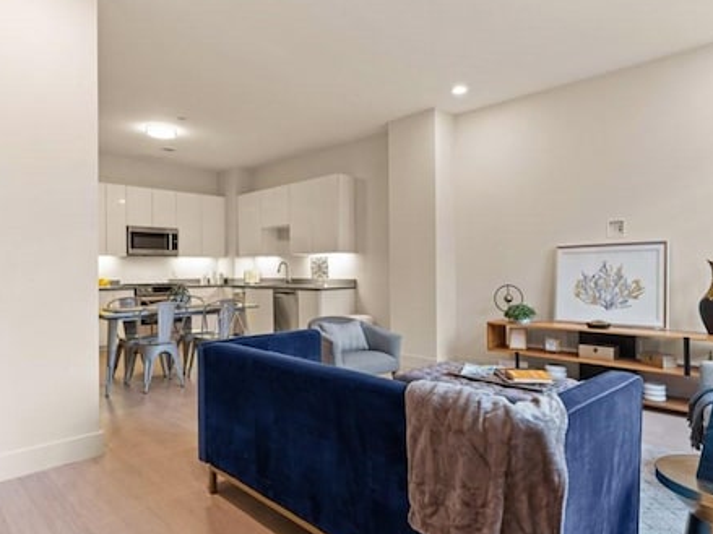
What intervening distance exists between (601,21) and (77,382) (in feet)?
14.0

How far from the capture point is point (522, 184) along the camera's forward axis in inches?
198

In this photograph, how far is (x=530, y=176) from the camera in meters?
4.96

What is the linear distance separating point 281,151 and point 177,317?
3.37 metres

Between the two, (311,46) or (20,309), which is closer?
(20,309)

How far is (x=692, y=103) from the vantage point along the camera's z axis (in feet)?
12.9

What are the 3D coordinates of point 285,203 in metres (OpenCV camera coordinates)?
(-1.07, -0.94, 7.21)

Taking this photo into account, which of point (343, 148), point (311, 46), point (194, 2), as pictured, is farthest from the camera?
point (343, 148)

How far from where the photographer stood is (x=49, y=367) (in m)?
2.76

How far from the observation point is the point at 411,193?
561 centimetres

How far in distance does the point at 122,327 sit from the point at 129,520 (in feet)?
11.0

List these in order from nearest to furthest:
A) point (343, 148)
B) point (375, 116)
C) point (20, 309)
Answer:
point (20, 309), point (375, 116), point (343, 148)

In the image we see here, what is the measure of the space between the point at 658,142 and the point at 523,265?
1.61 m

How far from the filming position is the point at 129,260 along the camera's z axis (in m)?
7.58

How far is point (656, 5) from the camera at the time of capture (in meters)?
3.27

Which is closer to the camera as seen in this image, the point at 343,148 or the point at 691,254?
the point at 691,254

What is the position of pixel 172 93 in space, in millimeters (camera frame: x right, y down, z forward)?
(-1838, -1739, 4845)

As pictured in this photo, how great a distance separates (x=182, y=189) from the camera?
8.17 m

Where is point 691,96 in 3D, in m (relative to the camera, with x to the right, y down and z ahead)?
(2.74, -1.39, 3.93)

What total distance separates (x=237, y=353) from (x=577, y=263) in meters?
3.51

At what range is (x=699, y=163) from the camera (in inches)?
153

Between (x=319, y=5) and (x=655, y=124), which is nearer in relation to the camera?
(x=319, y=5)

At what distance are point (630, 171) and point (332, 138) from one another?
148 inches
